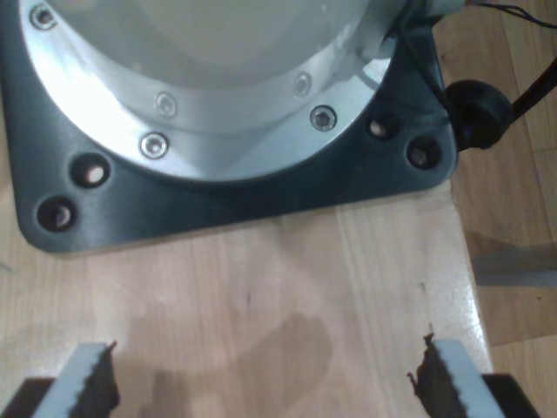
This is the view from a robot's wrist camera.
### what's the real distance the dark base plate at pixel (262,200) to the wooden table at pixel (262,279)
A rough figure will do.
About 3 cm.

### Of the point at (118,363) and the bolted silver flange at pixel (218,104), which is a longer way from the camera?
The point at (118,363).

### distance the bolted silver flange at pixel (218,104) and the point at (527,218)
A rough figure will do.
About 96 cm.

